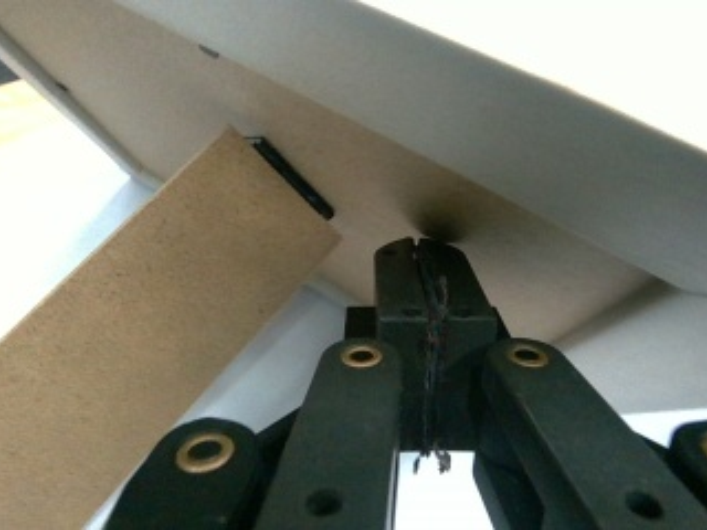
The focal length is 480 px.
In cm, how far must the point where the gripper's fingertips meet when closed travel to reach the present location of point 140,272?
7.9

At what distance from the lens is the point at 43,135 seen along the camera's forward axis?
296 mm

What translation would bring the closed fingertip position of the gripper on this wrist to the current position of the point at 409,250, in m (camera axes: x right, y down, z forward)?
(-0.001, -0.010, 0.003)

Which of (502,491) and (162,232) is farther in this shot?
(162,232)

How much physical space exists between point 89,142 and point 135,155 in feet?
0.212

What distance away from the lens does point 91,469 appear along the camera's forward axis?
144 millimetres

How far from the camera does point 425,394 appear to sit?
8.4 centimetres

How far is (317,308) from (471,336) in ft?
0.539

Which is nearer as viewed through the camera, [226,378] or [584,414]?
[584,414]

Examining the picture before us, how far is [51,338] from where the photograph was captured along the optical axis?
0.433 ft

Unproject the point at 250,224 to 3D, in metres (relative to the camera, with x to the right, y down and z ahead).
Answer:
(-0.032, -0.013, 0.153)

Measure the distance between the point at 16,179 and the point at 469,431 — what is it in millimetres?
290

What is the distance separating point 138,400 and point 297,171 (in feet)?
0.283

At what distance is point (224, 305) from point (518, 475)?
0.370 ft

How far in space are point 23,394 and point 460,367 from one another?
0.389 feet

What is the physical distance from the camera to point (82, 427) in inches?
5.55

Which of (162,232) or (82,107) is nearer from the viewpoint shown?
(162,232)

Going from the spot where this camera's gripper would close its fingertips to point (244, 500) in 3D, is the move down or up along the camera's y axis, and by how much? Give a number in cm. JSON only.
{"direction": "down", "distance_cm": 2.0}

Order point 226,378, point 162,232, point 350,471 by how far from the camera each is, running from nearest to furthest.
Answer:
point 350,471
point 162,232
point 226,378

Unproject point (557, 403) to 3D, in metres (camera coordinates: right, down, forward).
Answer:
(0.027, 0.018, 0.062)

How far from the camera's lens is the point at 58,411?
0.136 meters

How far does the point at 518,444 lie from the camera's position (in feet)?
0.205

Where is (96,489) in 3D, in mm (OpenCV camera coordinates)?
(-77, 68, 146)

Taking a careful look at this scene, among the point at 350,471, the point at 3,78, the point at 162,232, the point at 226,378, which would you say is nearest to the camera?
the point at 350,471

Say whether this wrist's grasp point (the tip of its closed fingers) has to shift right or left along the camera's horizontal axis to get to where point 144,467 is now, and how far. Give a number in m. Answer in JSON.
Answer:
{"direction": "left", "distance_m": 0.039}

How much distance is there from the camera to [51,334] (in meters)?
0.132

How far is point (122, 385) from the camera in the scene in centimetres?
14.5
